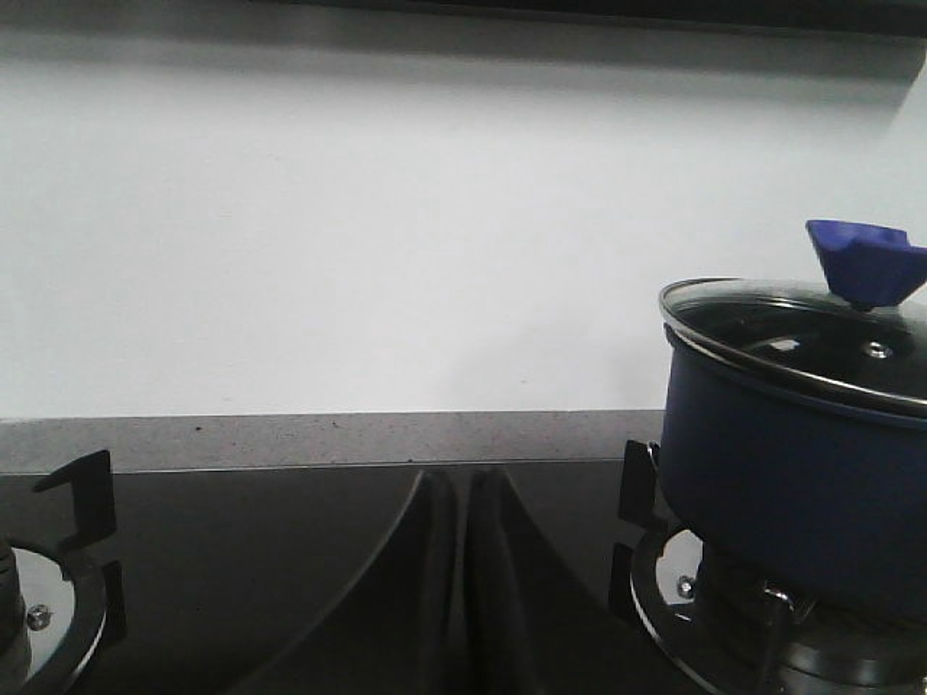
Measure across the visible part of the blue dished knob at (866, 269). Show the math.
Actual size ~ 3.9 cm
Endpoints: (866, 225), (866, 310)
Size in the image = 310 - 225 = 85 px
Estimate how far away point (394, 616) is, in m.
0.072
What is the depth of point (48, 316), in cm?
52.7
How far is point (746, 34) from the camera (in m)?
0.526
